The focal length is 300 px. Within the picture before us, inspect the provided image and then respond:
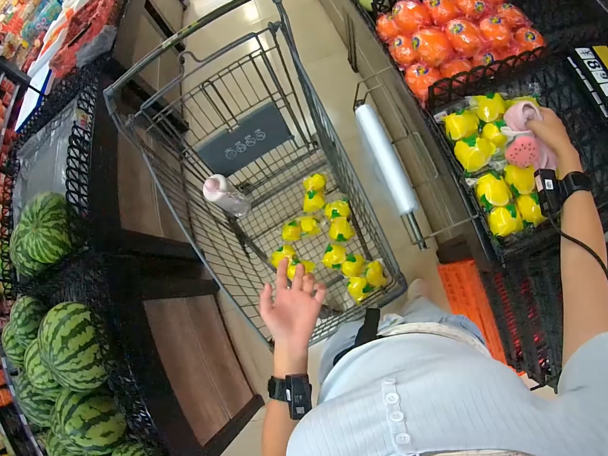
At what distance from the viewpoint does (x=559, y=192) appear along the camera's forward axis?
305 millimetres

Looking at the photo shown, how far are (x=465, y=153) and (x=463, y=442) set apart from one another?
48.6cm

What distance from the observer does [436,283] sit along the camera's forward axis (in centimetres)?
128.5

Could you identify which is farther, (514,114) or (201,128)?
(201,128)

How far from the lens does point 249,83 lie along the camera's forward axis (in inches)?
28.05

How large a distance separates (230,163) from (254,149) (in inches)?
3.40

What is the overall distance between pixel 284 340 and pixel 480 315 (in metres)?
0.78

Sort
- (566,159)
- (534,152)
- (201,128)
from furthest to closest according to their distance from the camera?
(201,128)
(534,152)
(566,159)

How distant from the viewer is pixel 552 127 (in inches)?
13.82

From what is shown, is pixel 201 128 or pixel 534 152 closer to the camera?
pixel 534 152

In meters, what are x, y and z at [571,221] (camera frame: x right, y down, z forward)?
(0.360, -0.008, 0.279)

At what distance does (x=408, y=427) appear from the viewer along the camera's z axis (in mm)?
179

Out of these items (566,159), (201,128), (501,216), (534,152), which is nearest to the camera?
(566,159)

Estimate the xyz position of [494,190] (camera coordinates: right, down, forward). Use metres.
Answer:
(0.343, -0.070, 0.452)

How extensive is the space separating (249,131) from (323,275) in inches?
19.48

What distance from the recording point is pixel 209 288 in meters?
1.37

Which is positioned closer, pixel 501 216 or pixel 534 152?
pixel 534 152

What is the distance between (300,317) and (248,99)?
59.5 centimetres

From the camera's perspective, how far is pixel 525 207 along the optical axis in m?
0.43

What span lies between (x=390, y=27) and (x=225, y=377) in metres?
1.37

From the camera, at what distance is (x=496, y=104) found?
17.95 inches

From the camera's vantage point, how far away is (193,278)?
4.183 feet

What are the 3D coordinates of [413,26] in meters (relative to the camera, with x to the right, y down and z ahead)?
(0.210, -0.426, 0.482)
